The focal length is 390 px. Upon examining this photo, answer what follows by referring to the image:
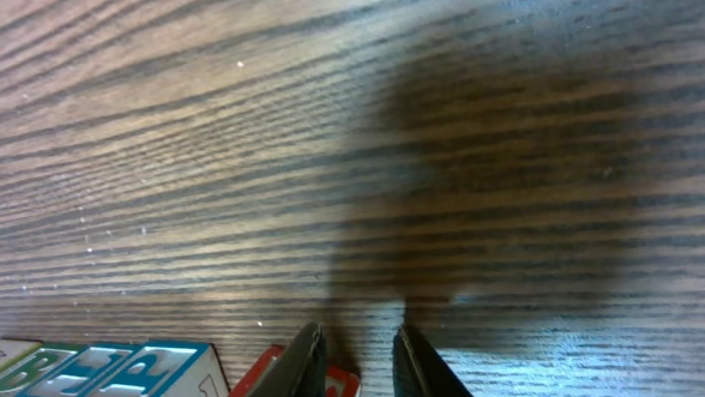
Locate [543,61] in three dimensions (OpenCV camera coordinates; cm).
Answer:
(3.5, -2.5, 7.1)

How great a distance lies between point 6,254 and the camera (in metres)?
0.149

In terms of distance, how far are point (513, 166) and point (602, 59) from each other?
0.024 m

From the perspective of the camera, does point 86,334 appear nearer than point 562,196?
No

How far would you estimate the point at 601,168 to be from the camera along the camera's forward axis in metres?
0.073

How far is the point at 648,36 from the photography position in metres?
0.065

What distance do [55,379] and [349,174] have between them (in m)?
0.123

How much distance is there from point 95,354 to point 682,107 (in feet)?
0.590

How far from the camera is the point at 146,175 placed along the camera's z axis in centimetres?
11.2

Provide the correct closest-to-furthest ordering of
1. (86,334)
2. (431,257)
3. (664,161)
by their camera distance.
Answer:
(664,161) < (431,257) < (86,334)

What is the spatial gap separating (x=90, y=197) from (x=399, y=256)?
0.100 metres

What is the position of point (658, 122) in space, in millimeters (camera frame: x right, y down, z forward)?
(55, -13, 68)

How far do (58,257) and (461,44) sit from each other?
0.491ft

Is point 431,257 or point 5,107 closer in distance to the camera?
point 431,257

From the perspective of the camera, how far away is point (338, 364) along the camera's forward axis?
110 millimetres

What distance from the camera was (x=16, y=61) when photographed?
0.115 metres

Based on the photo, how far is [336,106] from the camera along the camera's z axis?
8.7 cm

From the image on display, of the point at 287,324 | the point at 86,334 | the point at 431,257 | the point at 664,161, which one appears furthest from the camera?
the point at 86,334

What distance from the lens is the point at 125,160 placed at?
0.371ft

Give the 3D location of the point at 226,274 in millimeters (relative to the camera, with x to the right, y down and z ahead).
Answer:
(-37, 22, 114)

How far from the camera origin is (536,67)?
0.072 m

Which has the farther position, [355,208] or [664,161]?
[355,208]
